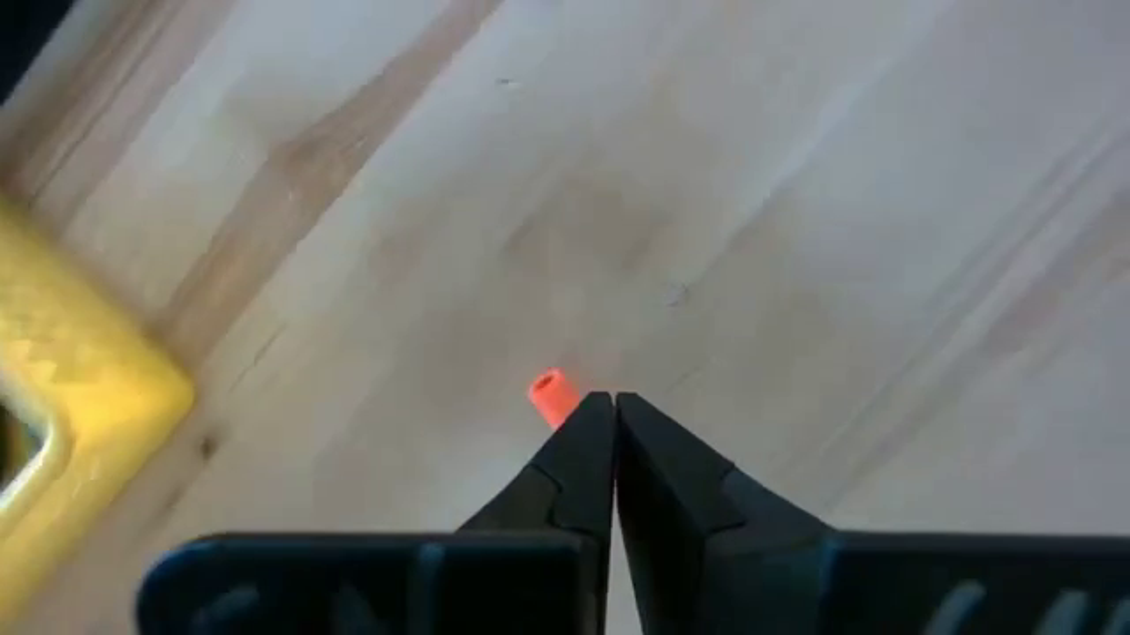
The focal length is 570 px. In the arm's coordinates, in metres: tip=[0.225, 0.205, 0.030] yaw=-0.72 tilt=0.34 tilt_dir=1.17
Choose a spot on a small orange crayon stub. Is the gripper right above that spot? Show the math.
Small orange crayon stub: pixel (549, 395)
Where the gripper would land: (625, 389)
Error right in the picture ≈ -0.021 m
Error up in the picture ≈ -0.002 m
Picture right, in the arm's axes = (cos(yaw), sin(yaw)) = (cos(-0.72), sin(-0.72)) = (0.752, -0.659)
Picture up, in the arm's axes = (-sin(yaw), cos(yaw)) = (0.659, 0.752)
Move = error right × picture right + error up × picture up = -0.021 × (0.752, -0.659) + (-0.002) × (0.659, 0.752) = (-0.017, 0.012) m
Goal = tip + move = (0.225, 0.205) + (-0.017, 0.012) = (0.208, 0.217) m
Length of the move = √((-0.017)² + 0.012²) = 0.021 m
Lined up (within 0.02 m)? 0.021 ≥ 0.02, so no
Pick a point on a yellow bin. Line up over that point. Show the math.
Yellow bin: pixel (73, 415)
Where the gripper would land: (625, 389)
Error right in the picture ≈ -0.141 m
Error up in the picture ≈ -0.005 m
Picture right, in the arm's axes = (cos(yaw), sin(yaw)) = (cos(-0.72), sin(-0.72)) = (0.752, -0.659)
Picture up, in the arm's axes = (-sin(yaw), cos(yaw)) = (0.659, 0.752)
Move = error right × picture right + error up × picture up = -0.141 × (0.752, -0.659) + (-0.005) × (0.659, 0.752) = (-0.109, 0.089) m
Goal = tip + move = (0.225, 0.205) + (-0.109, 0.089) = (0.116, 0.294) m
Length of the move = √((-0.109)² + 0.089²) = 0.141 m
Lined up before moving (within 0.02 m)? 0.141 ≥ 0.02, so no
